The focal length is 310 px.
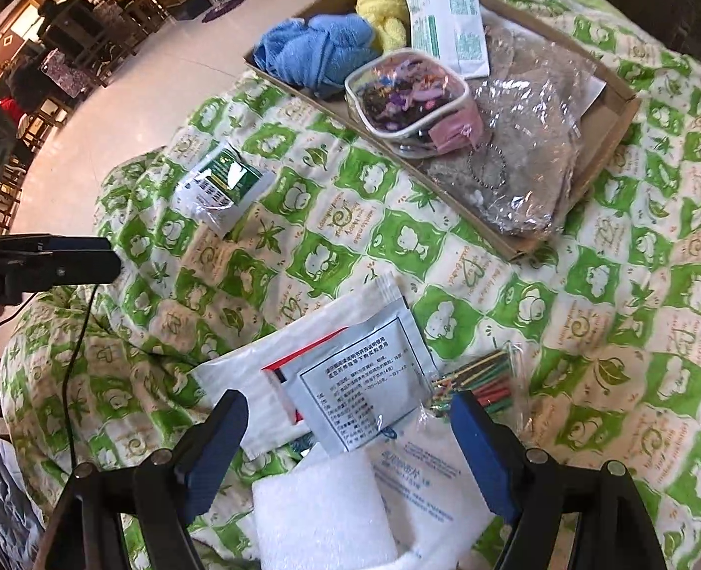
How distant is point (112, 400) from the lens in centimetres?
16.7

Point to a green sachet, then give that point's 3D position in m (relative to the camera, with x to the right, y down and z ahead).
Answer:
[223, 184], at (-0.105, -0.085, 0.230)

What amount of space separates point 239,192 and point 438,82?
17.0cm

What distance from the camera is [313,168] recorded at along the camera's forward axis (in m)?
0.224

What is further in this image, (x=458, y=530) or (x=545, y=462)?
(x=458, y=530)

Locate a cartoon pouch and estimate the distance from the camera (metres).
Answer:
(407, 99), 0.165 metres

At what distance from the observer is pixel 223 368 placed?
18.2 cm

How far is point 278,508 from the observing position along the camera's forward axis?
0.137 metres

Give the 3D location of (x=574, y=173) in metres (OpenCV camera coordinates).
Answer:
(0.156, -0.082, 0.163)

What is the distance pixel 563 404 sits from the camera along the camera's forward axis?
13.9cm

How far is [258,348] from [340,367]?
0.172 ft

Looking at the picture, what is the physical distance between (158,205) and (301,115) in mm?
158

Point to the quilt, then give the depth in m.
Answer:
(601,293), 0.149 m

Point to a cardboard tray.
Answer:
(616, 119)

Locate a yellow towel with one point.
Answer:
(381, 4)

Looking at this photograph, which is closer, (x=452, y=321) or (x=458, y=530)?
(x=458, y=530)

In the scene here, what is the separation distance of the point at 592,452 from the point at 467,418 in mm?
96

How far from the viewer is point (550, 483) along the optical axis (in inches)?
2.21

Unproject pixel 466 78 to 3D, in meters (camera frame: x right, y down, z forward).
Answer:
(0.089, -0.161, 0.185)

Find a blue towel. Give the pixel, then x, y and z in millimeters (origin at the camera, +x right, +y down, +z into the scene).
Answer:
(313, 55), at (-28, -182, 190)

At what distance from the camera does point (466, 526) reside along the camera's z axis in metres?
0.108

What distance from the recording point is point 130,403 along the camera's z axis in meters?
0.174

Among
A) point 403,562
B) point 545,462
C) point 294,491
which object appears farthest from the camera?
point 294,491
